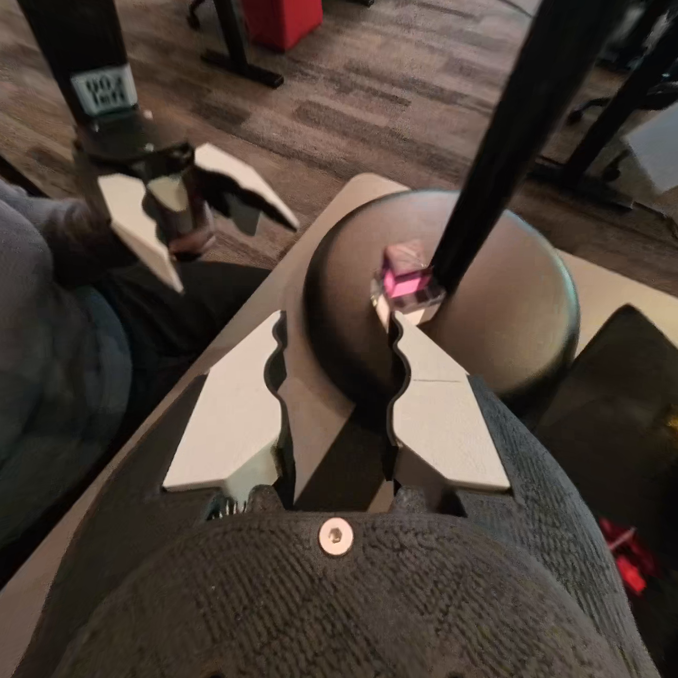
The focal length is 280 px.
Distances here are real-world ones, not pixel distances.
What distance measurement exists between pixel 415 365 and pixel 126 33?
3045mm

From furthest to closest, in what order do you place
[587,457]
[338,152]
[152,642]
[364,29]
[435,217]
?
[364,29]
[338,152]
[435,217]
[587,457]
[152,642]

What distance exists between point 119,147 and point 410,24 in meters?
2.540

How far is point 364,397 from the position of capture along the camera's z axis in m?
0.227

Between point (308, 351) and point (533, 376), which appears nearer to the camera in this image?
point (533, 376)

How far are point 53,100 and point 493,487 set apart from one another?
2.651 meters

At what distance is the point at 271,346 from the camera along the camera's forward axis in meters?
0.107

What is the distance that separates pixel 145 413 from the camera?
14.65 inches

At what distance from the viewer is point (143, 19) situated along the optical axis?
76.52 inches

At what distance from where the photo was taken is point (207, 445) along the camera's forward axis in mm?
70

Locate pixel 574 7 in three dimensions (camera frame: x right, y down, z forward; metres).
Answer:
(0.076, -0.107, 0.092)

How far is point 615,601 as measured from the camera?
0.150ft

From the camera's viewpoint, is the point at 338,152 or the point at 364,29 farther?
the point at 364,29

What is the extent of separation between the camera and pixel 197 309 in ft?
1.472

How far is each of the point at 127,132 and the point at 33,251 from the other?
14.4 cm

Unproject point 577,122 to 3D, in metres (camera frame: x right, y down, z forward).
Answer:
(1.184, -1.074, 1.412)

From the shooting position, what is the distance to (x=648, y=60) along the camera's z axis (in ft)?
2.810
